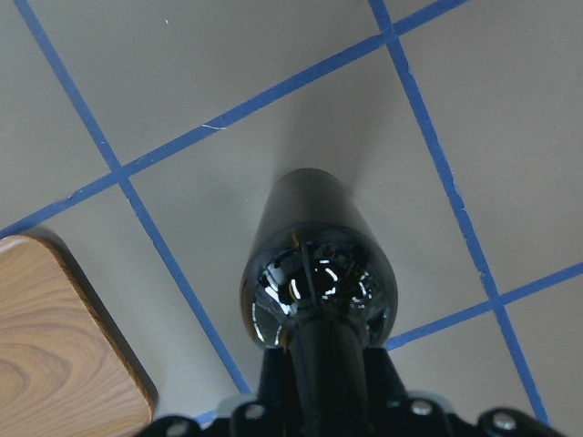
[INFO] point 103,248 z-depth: 373 mm
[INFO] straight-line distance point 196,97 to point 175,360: 240 mm
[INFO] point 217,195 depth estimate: 356 mm
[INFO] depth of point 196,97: 337 mm
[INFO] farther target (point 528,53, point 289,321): point 528,53
